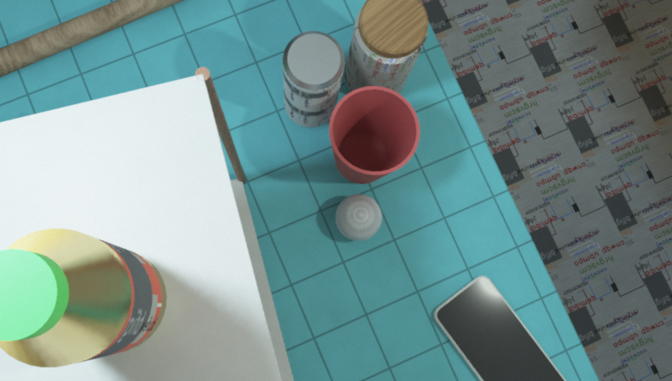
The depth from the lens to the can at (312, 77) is 60.5 cm.
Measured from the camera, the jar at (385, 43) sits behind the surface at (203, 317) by 22.1 cm.
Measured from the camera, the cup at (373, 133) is 73.0 cm away.
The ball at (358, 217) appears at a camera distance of 67.8 cm.
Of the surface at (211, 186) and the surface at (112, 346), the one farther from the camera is the surface at (211, 186).
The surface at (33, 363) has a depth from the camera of 27.3 cm.
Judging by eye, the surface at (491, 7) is 144.0 cm from the camera.
